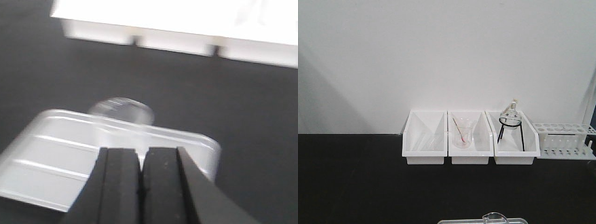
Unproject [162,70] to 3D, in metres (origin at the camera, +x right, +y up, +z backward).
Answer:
(0.022, 0.071, -0.567)

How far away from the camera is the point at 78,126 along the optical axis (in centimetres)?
44.9

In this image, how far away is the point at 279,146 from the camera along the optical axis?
1.373ft

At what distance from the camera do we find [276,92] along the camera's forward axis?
50.9 centimetres

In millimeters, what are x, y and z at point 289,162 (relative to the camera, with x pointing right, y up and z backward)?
(161, -57, -398)

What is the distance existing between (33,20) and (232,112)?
1.713 ft

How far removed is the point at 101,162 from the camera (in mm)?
104

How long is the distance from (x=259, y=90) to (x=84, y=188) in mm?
466

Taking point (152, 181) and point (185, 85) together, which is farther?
point (185, 85)

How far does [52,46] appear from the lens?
25.51 inches

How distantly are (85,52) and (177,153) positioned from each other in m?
0.55

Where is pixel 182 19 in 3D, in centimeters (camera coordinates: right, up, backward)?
(6.3, 17.3, -61.8)

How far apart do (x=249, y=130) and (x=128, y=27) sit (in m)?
0.30

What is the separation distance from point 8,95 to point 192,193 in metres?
0.49

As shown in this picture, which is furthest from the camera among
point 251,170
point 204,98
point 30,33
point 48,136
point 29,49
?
point 30,33

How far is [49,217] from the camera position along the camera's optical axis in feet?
1.12

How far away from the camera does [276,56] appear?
55.9 centimetres

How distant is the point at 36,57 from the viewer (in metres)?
0.61

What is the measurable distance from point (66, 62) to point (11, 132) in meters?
0.19

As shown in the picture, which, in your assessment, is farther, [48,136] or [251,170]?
[48,136]

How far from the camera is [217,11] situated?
568 millimetres

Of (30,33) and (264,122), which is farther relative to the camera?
(30,33)

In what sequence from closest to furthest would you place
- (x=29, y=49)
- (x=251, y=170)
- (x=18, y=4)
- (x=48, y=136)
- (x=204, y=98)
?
1. (x=251, y=170)
2. (x=48, y=136)
3. (x=204, y=98)
4. (x=29, y=49)
5. (x=18, y=4)
